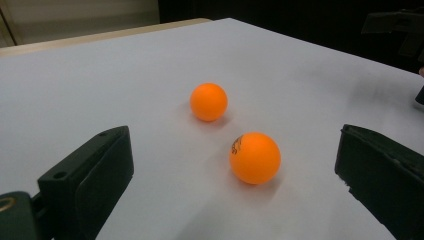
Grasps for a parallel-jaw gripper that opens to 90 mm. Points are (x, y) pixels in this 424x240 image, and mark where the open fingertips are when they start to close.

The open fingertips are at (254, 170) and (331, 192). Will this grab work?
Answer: No

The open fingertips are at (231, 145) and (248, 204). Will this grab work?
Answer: Yes

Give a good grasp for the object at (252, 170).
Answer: [[216, 156], [288, 177]]

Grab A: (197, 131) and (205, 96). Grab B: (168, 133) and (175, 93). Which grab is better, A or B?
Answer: A

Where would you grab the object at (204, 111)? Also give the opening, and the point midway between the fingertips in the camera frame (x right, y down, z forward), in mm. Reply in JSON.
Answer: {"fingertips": [[172, 110], [241, 118]], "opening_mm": 74, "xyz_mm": [-6, -6, 229]}

